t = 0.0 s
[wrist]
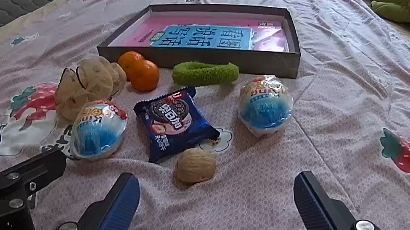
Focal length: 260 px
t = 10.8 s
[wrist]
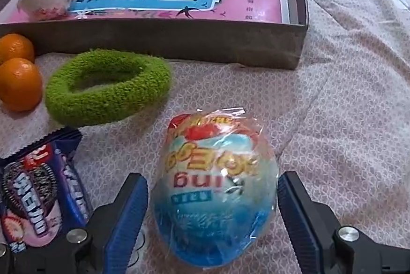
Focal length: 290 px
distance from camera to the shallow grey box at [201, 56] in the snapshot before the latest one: 34.0 cm.
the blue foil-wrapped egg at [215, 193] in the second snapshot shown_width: 4.9 cm.
